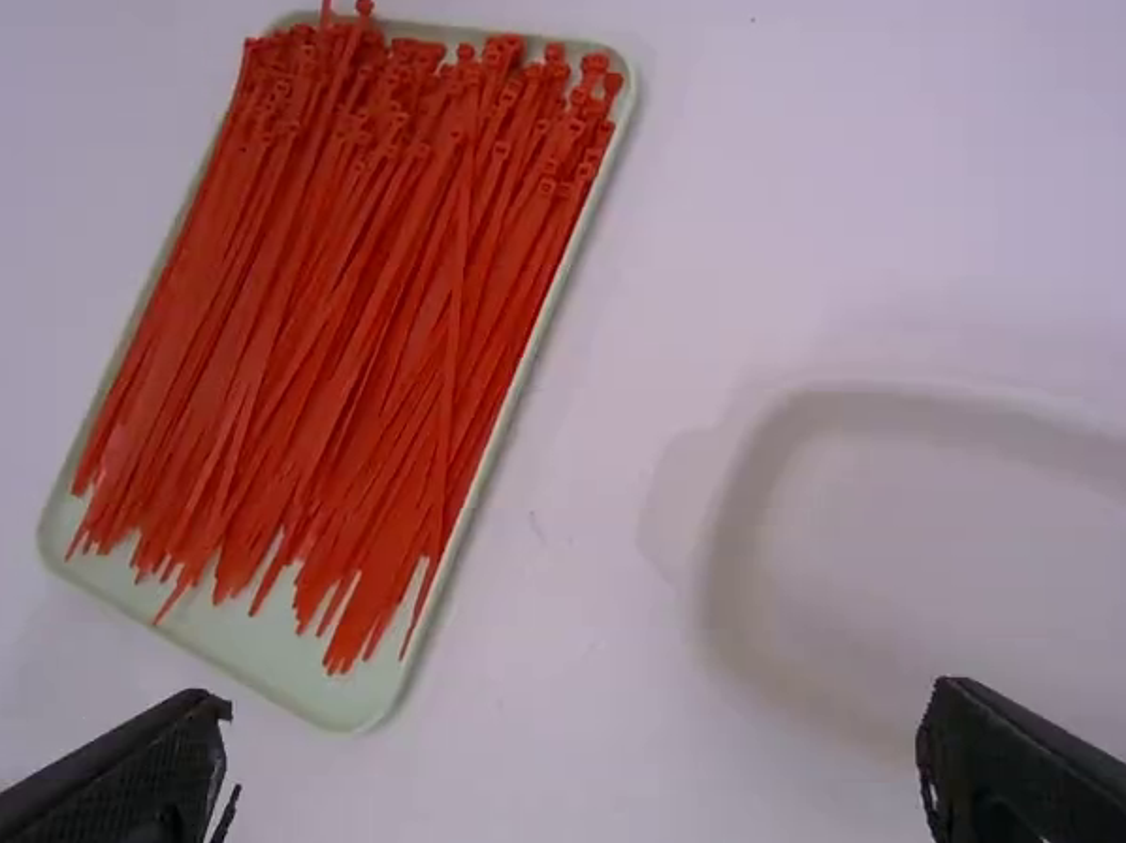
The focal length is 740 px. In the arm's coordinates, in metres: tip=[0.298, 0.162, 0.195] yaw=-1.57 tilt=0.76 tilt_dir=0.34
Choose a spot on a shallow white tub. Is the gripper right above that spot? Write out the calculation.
Shallow white tub: at (906, 540)
Where the gripper would land: (747, 671)
Gap right in the picture ≈ 0.066 m
Gap up in the picture ≈ 0.051 m
Picture right, in the arm's axes = (cos(yaw), sin(yaw)) = (cos(-1.57), sin(-1.57)) = (0.001, -1.000)
Picture up, in the arm's axes = (-sin(yaw), cos(yaw)) = (1.000, 0.001)
Move = gap right × picture right + gap up × picture up = 0.066 × (0.001, -1.000) + 0.051 × (1.000, 0.001) = (0.051, -0.066) m
New position = tip + move = (0.298, 0.162) + (0.051, -0.066) = (0.349, 0.096) m
Length of the move = √(0.051² + (-0.066)²) = 0.083 m
Lined up (within 0.02 m)? 0.083 ≥ 0.02, so no
